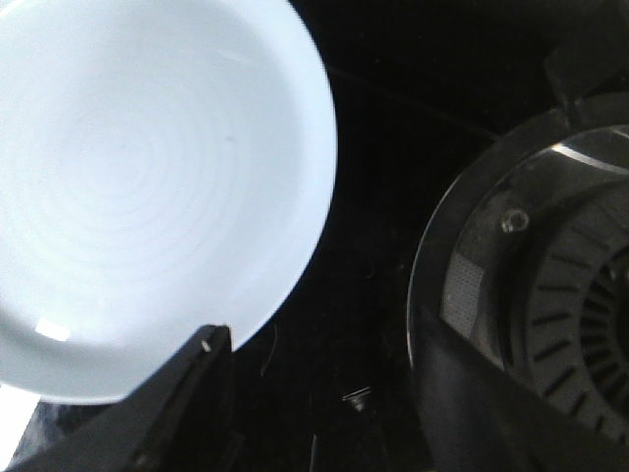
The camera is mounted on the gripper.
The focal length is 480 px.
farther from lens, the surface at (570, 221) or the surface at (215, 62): surface at (215, 62)
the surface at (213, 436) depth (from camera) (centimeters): 9.8
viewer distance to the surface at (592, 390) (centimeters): 16.2
